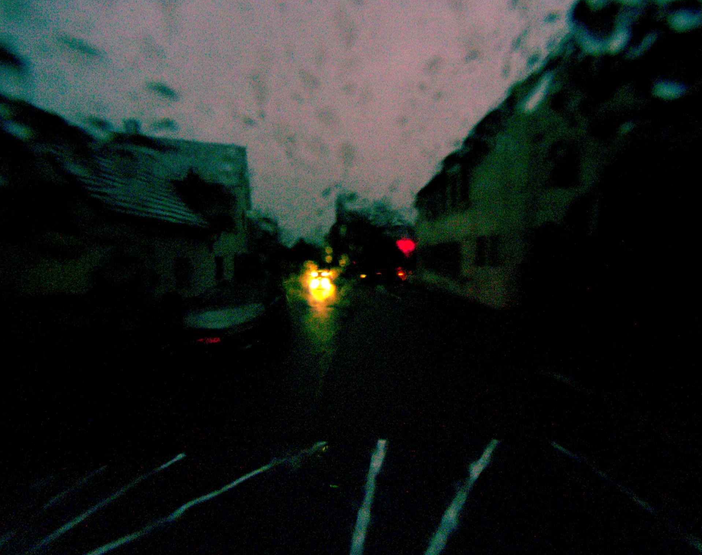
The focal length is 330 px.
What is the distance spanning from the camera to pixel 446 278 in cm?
1658

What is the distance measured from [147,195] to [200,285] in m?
4.20

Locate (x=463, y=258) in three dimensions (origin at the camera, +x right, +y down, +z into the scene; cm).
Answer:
(480, -78, 1379)

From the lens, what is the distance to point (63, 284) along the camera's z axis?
29.1 feet

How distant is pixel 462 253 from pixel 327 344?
823 cm

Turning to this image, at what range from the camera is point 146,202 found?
40.6 ft

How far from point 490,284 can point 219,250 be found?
42.7 feet

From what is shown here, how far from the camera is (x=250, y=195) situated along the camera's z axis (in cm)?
2624

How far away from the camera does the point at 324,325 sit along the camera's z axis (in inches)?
431

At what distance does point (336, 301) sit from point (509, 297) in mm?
10719

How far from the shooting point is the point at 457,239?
14.5 metres

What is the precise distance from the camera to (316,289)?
98.8 feet

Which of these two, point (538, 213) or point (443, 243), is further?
point (443, 243)

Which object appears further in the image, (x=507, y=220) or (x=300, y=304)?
(x=300, y=304)

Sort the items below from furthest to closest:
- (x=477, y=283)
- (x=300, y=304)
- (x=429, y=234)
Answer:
(x=429, y=234), (x=300, y=304), (x=477, y=283)

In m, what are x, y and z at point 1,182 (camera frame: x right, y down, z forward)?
(-7.55, -2.07, 8.03)

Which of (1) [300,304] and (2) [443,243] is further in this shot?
(1) [300,304]

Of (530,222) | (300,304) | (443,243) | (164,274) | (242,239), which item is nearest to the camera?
(530,222)

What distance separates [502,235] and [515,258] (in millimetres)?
817

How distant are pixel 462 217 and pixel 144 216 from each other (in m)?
11.5

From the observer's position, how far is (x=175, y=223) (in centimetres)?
1290

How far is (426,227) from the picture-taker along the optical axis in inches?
884

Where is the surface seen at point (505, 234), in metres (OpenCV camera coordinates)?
(4.56, -1.24, 9.39)
